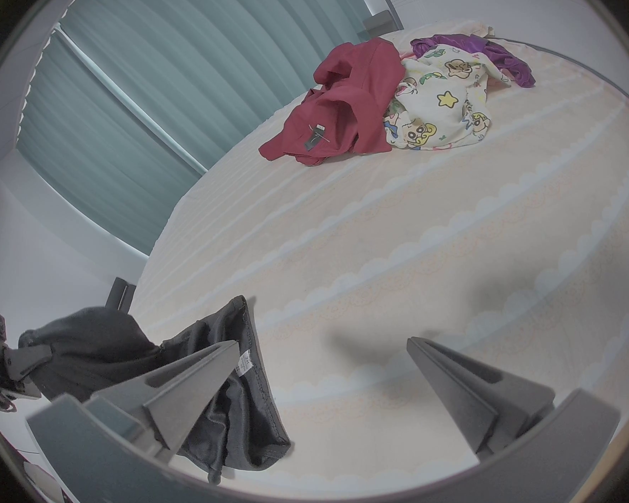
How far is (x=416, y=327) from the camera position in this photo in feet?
0.369

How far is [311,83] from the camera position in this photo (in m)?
1.076

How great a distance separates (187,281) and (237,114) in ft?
4.543

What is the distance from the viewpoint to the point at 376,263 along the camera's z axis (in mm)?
153

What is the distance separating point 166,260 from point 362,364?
29.30 inches

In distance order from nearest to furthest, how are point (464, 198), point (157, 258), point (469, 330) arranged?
point (469, 330)
point (464, 198)
point (157, 258)

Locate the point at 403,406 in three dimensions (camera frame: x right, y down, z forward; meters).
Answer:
(0.056, 0.099, 0.089)

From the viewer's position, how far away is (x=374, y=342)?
0.123 metres

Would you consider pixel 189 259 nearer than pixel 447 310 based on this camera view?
No

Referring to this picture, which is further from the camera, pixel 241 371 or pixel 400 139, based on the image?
pixel 400 139

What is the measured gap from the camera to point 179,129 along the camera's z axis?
3.604 feet

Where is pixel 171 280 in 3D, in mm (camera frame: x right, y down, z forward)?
(-399, 81, 435)

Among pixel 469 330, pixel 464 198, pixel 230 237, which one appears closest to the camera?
pixel 469 330

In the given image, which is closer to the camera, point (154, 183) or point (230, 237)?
point (230, 237)

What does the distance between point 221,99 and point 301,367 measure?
1643 mm

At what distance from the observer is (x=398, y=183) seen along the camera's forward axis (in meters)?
0.182

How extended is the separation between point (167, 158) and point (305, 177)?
172.0 cm

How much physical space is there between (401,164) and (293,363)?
23.8cm

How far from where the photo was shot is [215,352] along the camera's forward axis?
0.240ft

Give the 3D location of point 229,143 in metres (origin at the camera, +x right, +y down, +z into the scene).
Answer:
(-0.697, -0.876, 1.301)

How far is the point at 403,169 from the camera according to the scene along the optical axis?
0.188 metres

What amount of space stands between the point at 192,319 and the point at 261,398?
0.689 ft

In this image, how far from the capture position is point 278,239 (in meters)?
0.244
